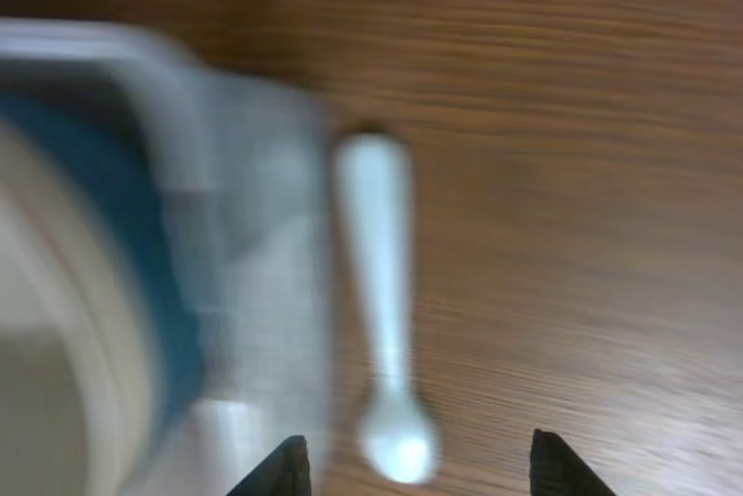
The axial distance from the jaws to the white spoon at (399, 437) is 0.110 m.
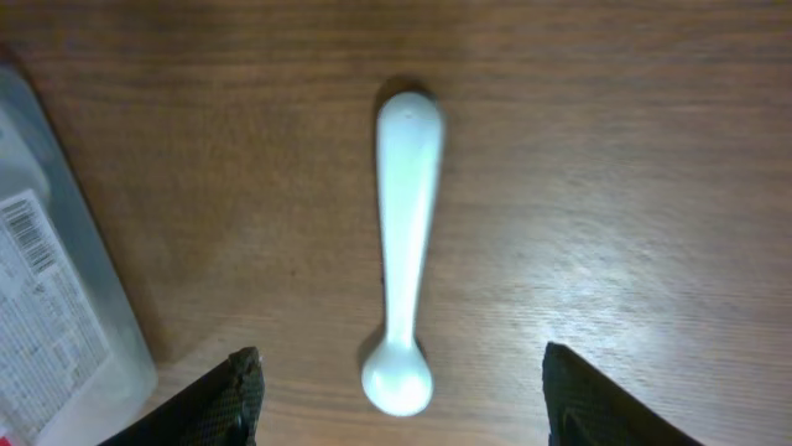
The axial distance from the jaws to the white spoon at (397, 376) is 0.070 m.
